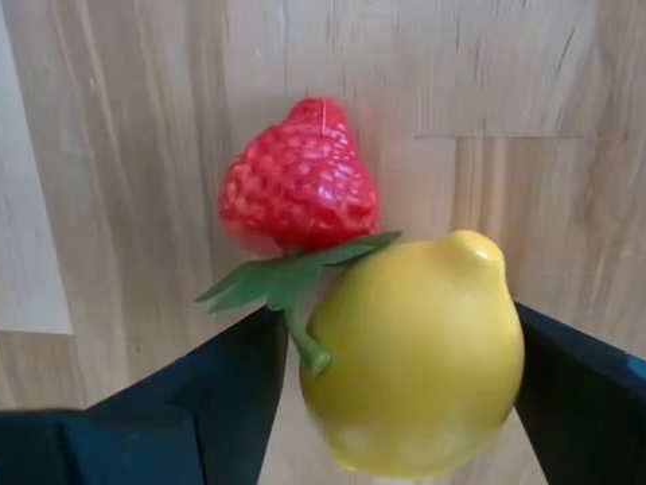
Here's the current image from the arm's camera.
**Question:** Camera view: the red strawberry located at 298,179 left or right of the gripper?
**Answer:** Left.

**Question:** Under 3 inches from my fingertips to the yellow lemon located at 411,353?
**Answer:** Yep.

